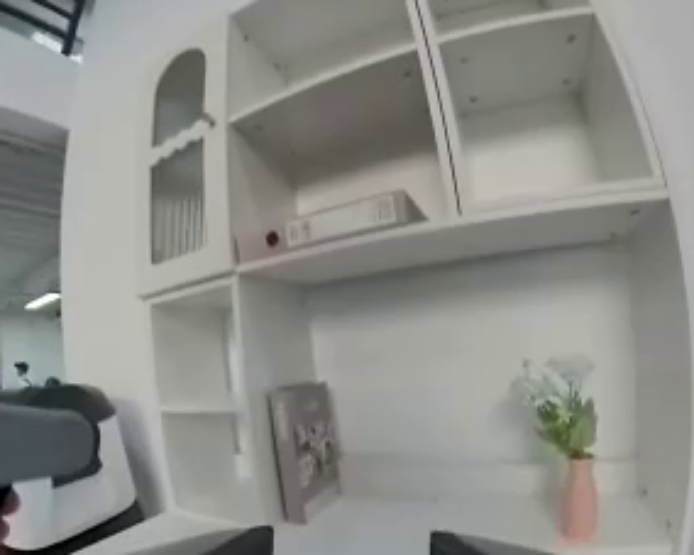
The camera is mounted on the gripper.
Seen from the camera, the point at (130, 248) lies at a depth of 123.1 cm.
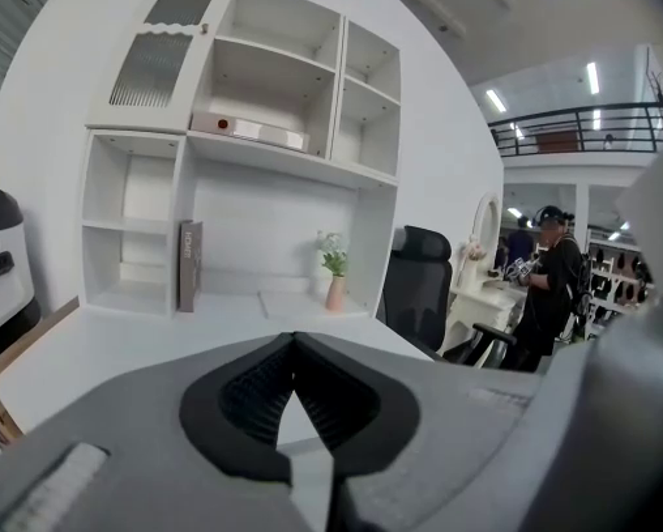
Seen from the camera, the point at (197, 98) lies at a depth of 33.3 cm.
